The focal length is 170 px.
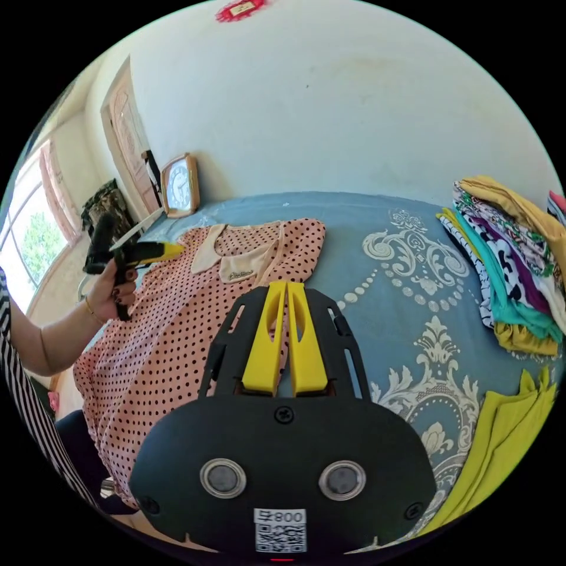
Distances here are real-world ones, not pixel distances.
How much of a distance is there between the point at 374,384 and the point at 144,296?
0.643 meters

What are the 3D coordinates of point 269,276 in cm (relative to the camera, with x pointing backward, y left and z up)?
(-34.4, 3.2, 2.5)

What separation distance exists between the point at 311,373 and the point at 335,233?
0.454 metres

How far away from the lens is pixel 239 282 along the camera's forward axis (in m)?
0.393

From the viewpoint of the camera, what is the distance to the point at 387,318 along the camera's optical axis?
9.81 inches

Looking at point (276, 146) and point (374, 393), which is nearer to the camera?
point (374, 393)

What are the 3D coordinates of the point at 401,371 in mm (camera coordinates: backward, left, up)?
(-184, -166, -118)

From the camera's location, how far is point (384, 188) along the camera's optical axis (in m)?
0.572

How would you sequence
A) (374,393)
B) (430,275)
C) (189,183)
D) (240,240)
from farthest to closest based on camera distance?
(189,183) → (240,240) → (430,275) → (374,393)

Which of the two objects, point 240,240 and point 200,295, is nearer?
point 200,295

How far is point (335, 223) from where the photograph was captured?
0.489 m

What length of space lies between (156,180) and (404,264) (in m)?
1.915

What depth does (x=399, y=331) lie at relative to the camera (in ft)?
0.744

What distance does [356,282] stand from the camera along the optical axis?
1.042ft

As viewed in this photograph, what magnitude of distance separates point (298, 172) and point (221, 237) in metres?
0.492

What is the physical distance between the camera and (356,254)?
37.5 centimetres

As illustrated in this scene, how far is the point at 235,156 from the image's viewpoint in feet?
2.387

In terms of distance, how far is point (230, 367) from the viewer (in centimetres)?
6.4

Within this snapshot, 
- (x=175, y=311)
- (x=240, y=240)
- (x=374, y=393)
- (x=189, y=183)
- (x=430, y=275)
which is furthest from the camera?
(x=189, y=183)

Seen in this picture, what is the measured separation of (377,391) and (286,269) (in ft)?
0.911

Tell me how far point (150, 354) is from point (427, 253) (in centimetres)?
70.9

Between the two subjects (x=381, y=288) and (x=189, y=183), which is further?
(x=189, y=183)

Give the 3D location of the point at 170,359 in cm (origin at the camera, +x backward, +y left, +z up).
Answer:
(-27.6, 23.8, -14.8)
